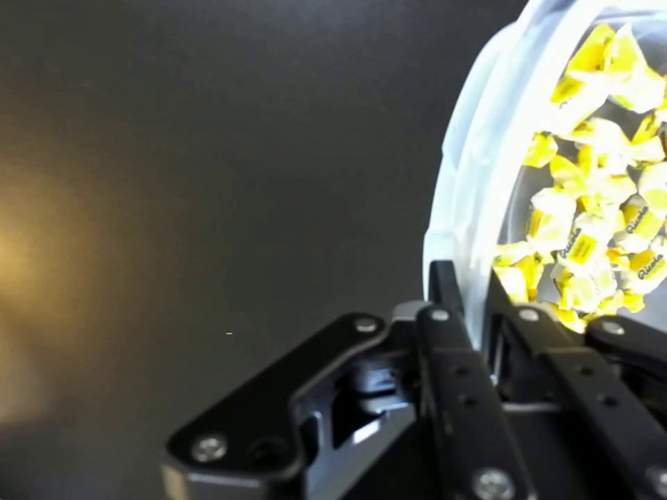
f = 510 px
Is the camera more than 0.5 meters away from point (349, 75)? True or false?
false
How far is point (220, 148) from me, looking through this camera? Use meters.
0.288 meters
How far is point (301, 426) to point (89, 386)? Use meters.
0.362 meters
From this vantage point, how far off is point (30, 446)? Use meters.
0.461 meters
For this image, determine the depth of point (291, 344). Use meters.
0.339 meters
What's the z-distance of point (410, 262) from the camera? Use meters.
0.291 meters
